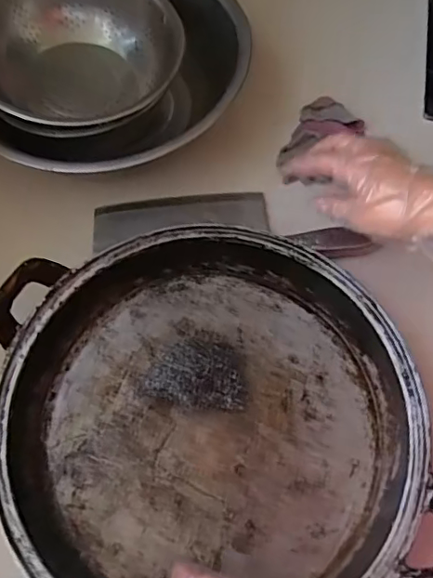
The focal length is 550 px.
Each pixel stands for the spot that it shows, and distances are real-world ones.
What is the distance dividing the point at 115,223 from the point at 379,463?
34.9cm

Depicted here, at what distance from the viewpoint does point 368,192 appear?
17.65 inches

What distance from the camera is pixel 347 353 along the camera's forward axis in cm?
51.0

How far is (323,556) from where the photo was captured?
443 millimetres

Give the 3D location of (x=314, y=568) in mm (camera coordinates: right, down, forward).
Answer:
(77, 221, 440)

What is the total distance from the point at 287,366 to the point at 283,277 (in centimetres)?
8.5

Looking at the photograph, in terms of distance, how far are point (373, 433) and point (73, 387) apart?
27.1 cm

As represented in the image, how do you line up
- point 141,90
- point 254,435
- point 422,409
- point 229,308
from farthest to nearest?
point 141,90 > point 229,308 > point 254,435 > point 422,409

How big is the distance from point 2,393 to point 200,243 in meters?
0.218

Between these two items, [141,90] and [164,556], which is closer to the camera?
[164,556]

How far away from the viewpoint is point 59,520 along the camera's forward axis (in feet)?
1.503

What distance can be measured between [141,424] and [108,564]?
113 millimetres

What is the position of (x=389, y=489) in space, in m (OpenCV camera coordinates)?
(0.135, 0.156, 0.435)

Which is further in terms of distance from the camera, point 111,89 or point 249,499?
point 111,89

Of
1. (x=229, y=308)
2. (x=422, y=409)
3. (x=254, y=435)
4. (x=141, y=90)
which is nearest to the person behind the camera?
(x=422, y=409)

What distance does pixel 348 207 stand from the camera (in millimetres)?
460

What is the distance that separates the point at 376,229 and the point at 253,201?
0.571ft

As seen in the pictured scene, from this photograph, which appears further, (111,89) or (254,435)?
(111,89)

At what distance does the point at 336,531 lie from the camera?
17.81 inches

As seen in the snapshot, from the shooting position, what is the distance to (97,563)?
44.3cm

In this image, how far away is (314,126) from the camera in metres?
0.606

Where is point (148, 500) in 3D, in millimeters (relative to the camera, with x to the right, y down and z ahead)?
(-58, 178, 463)

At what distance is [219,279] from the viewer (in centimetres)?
54.7
